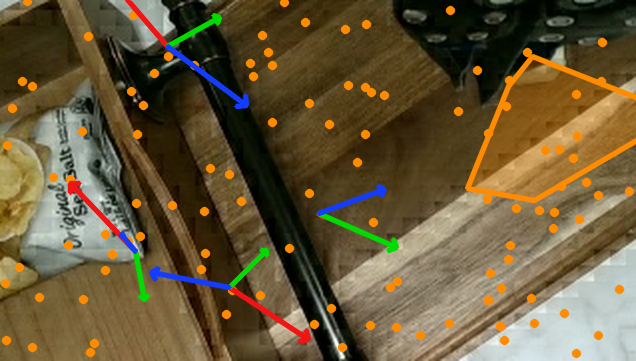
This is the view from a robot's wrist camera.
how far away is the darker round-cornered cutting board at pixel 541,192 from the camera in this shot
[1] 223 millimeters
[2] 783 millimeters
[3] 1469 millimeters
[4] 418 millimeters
4
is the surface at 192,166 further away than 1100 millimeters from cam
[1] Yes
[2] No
2
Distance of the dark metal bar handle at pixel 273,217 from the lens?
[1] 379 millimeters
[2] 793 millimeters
1
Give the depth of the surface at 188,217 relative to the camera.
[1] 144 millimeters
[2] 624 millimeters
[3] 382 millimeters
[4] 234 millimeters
3
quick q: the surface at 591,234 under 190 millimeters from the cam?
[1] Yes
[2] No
2
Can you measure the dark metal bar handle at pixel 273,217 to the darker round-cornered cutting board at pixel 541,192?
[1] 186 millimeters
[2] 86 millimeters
1
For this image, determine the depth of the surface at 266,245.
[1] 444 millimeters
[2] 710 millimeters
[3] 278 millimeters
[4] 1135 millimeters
1
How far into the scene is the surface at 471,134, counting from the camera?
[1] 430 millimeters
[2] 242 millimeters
1
